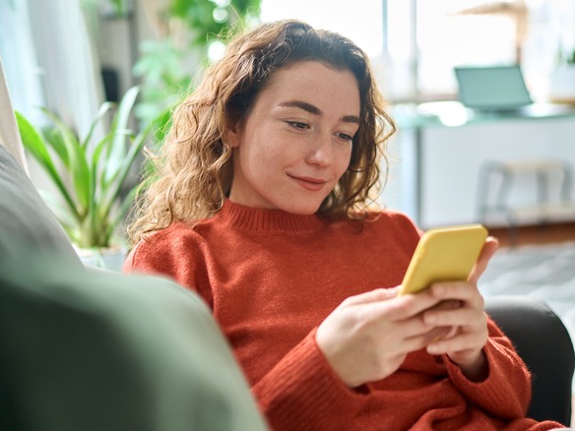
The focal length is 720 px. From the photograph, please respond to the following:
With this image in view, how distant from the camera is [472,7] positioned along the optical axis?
4734 millimetres

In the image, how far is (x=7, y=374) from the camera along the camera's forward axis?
0.48 m

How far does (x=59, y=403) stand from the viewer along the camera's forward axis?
1.49ft

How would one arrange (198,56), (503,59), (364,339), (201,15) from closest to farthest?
(364,339), (201,15), (198,56), (503,59)

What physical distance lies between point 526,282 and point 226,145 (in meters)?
2.80

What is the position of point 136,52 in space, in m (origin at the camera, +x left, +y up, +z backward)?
(0.87, 0.94, -4.16)

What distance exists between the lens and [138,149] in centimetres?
179

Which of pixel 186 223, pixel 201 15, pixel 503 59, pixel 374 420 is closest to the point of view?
pixel 374 420

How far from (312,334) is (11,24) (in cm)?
228

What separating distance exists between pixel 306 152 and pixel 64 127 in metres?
0.90

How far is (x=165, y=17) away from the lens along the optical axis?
3826mm

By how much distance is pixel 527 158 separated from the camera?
4.80m

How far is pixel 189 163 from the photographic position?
128cm

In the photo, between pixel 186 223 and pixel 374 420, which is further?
pixel 186 223

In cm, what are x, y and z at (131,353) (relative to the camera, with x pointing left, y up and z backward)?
(10, -8, -44)

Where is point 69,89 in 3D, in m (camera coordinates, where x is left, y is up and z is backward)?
(0.89, 0.52, -2.96)

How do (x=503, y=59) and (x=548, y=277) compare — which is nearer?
(x=548, y=277)

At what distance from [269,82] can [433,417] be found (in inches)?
22.3

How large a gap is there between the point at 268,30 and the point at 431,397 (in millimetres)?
643

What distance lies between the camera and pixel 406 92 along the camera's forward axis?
484 centimetres

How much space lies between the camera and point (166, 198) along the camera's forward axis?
1.27 m

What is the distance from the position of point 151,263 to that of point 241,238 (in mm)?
148

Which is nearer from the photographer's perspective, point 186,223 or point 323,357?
point 323,357
